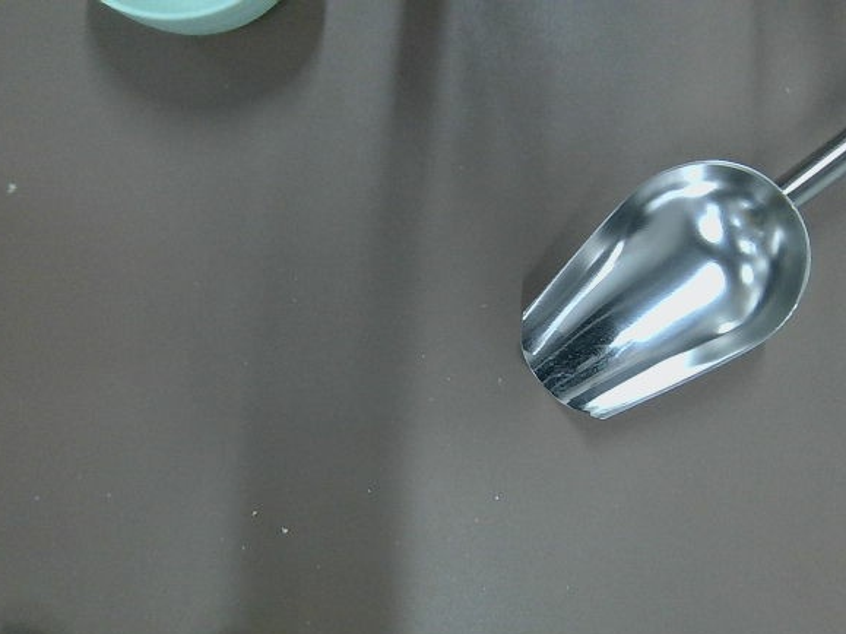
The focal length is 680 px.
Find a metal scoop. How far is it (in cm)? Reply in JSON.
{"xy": [669, 285], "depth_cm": 34.5}
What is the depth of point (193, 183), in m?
0.375
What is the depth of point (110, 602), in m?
0.371
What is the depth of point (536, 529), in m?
0.365
